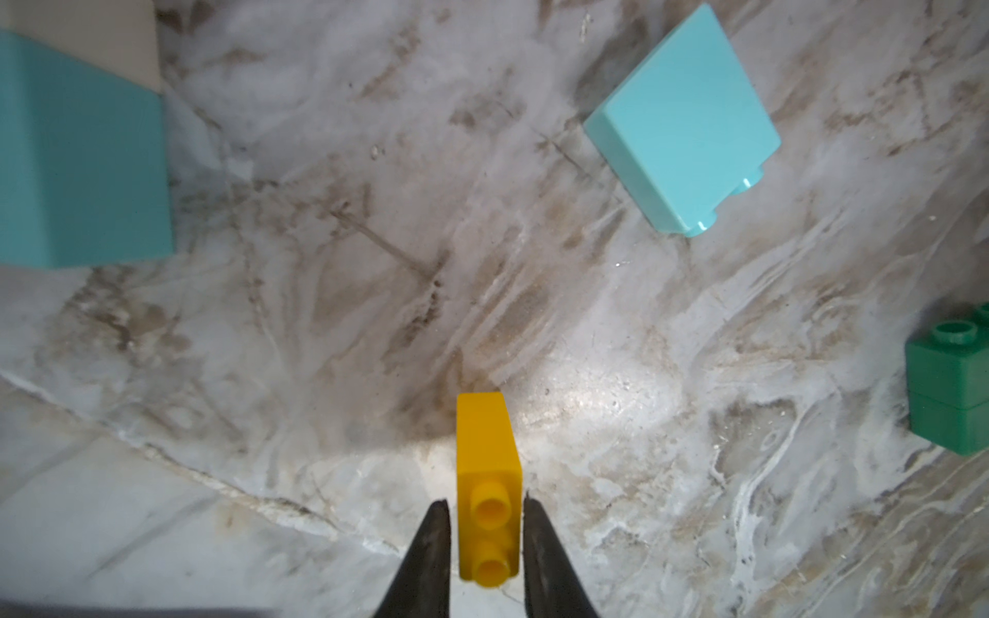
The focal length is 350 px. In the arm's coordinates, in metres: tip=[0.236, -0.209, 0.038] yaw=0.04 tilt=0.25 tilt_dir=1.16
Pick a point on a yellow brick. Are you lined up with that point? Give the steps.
Yellow brick: at (489, 468)
Spot straight below the gripper: (489, 518)
Gap right in the picture ≈ -0.001 m
Gap up in the picture ≈ 0.020 m
Picture right, in the arm's axes = (cos(yaw), sin(yaw)) = (cos(0.04), sin(0.04)) = (0.999, 0.040)
Picture up, in the arm's axes = (-sin(yaw), cos(yaw)) = (-0.040, 0.999)
Move = gap right × picture right + gap up × picture up = -0.001 × (0.999, 0.040) + 0.020 × (-0.040, 0.999) = (-0.002, 0.020) m
Goal = tip + move = (0.236, -0.209) + (-0.002, 0.020) = (0.234, -0.189) m
Length of the move = √((-0.002)² + 0.020²) = 0.02010 m
Lined up (within 0.02 m)? 0.02010 ≥ 0.02, so no
